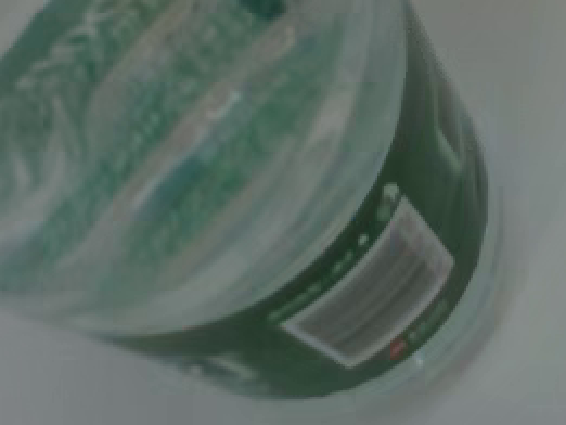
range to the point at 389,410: 215 mm
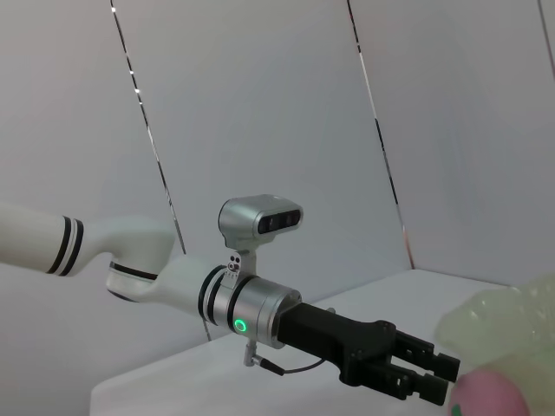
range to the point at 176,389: 704 mm
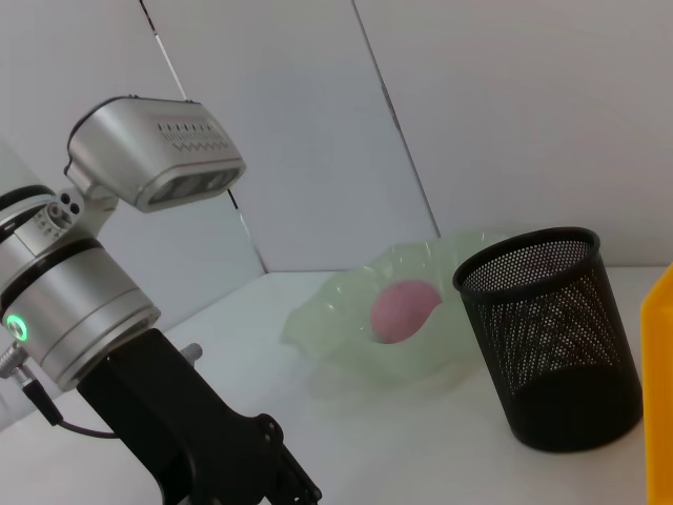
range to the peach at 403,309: 541 mm
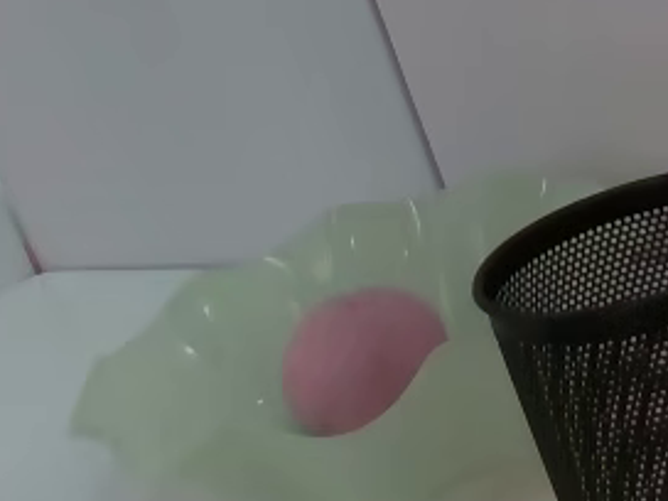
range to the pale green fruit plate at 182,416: 576 mm
